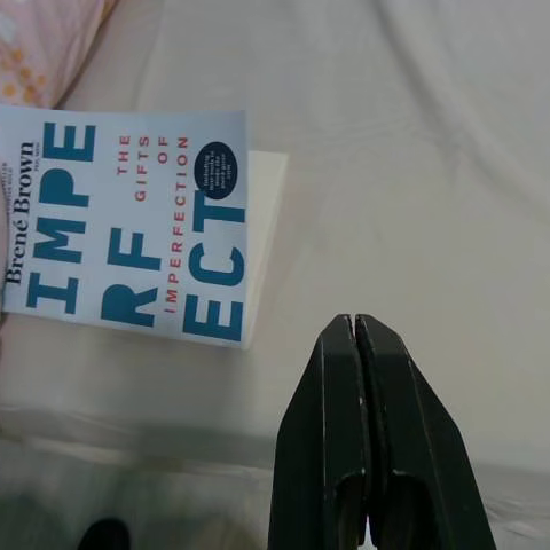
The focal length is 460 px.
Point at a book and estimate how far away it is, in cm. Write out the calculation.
Position in the image: (126, 203)
Endpoints: (120, 328), (125, 114)
Size in the image = √((125 − 120)² + (328 − 114)²) = 214 px
True size ≈ 14.8 cm
Depth = focal length × true size / size in the image = 460 × 14.8 / 214 = 31.8 cm
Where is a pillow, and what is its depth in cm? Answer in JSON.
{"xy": [17, 52], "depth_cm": 34.9}
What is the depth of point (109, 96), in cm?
40.1
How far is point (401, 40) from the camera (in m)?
0.405
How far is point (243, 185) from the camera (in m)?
0.286
